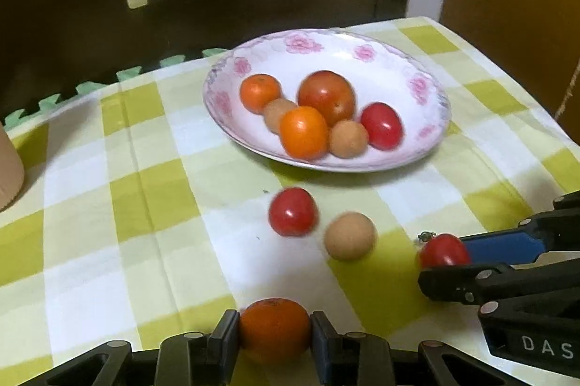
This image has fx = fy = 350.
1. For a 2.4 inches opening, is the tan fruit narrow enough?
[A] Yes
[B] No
A
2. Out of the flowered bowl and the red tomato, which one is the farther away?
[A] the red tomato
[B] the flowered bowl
B
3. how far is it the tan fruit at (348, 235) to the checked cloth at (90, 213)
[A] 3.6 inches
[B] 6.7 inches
B
